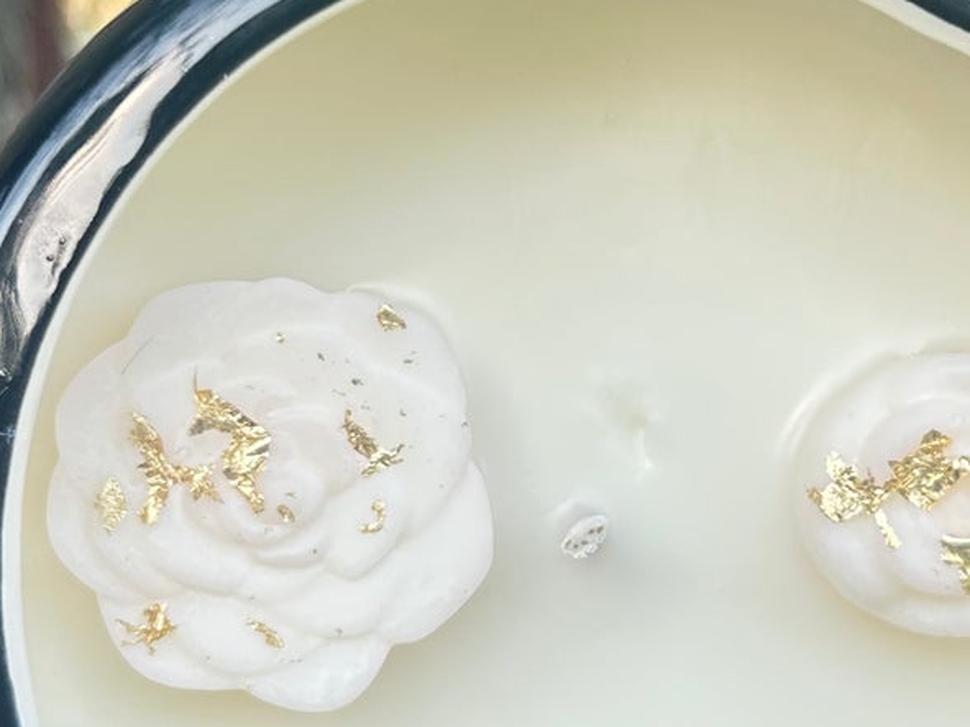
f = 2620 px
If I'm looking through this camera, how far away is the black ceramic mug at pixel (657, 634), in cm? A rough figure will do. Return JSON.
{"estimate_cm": 19}
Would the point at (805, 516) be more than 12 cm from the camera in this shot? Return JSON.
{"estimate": true}
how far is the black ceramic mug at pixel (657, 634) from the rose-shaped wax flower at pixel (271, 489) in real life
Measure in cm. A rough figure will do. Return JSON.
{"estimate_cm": 3}
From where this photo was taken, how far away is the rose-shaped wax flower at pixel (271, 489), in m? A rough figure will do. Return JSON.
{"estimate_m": 0.18}
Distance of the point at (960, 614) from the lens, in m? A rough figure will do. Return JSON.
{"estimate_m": 0.19}
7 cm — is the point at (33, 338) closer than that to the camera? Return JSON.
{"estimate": false}
